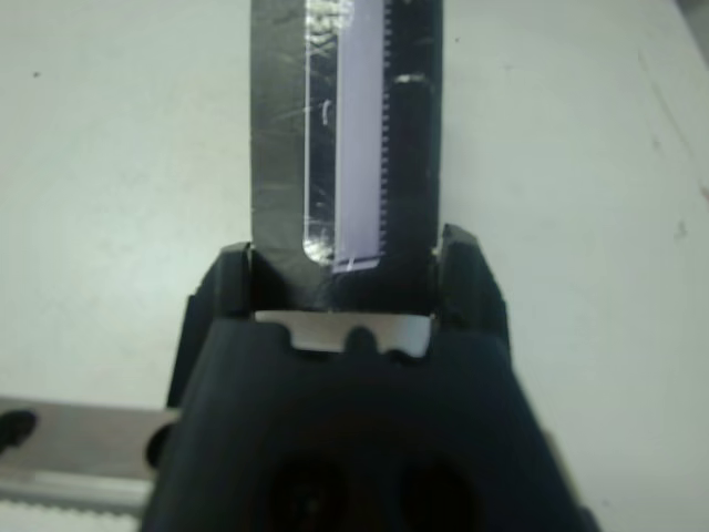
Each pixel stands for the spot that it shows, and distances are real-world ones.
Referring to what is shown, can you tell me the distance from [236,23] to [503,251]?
0.657 ft

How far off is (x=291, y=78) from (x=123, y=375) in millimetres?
127

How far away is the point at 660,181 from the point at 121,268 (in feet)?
0.846

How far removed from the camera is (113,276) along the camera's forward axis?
144 millimetres

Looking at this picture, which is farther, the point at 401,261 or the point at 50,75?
the point at 50,75

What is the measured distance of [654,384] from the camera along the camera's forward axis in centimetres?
12.6

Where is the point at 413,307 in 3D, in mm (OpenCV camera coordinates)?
(23, 12, 95)

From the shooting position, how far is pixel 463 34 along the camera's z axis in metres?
0.187

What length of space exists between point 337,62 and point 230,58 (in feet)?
0.409

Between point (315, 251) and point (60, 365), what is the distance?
0.393 feet

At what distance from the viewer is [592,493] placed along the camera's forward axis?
0.380 feet

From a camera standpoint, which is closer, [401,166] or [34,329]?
[401,166]

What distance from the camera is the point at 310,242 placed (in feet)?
0.322

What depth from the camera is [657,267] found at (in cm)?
14.1

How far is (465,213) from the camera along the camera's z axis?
0.502 ft

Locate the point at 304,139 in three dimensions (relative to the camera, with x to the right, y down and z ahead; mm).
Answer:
(-9, -38, 98)

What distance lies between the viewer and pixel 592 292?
0.139 metres

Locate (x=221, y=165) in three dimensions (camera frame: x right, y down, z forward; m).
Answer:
(-0.056, -0.051, 0.162)

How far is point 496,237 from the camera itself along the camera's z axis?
14.9cm

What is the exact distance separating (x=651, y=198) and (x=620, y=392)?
0.095 m

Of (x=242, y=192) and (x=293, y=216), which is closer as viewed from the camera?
(x=293, y=216)
